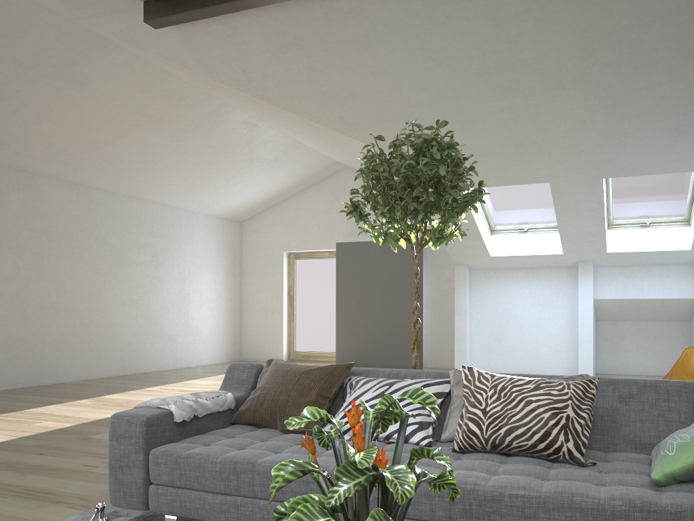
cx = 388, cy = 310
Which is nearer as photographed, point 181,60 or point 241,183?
point 181,60

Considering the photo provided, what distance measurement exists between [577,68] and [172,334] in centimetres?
769

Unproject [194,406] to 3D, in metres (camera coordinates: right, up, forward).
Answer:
(-0.87, -0.43, 2.71)

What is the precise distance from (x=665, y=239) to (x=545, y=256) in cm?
159

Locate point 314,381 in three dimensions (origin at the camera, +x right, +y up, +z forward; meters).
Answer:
(-0.36, -0.34, 2.87)

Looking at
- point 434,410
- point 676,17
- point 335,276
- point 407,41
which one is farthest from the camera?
point 335,276

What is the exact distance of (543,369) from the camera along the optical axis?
909 centimetres

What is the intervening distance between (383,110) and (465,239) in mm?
2861

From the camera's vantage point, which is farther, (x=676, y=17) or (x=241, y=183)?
(x=241, y=183)

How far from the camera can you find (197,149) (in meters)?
8.70

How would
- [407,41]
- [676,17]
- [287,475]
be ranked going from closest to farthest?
[287,475] < [676,17] < [407,41]

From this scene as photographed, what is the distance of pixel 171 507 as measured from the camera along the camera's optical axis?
2.42m

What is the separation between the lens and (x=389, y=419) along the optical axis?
50.6 inches

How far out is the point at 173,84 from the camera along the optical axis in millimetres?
7069

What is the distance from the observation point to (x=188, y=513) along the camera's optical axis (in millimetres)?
2391

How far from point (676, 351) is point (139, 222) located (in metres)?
8.60

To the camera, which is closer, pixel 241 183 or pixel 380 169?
pixel 380 169

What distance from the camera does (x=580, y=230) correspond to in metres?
7.93

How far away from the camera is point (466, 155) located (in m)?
6.74

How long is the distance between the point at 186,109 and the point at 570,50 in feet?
15.9

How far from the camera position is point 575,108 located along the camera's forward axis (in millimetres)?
5809

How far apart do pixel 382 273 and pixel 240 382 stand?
7517mm

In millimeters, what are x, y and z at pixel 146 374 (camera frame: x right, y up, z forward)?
(-3783, -995, 9407)
